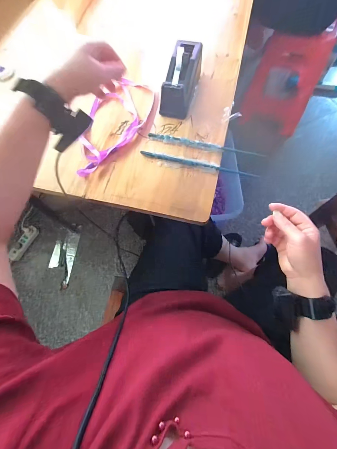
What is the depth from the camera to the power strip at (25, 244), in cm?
114.6
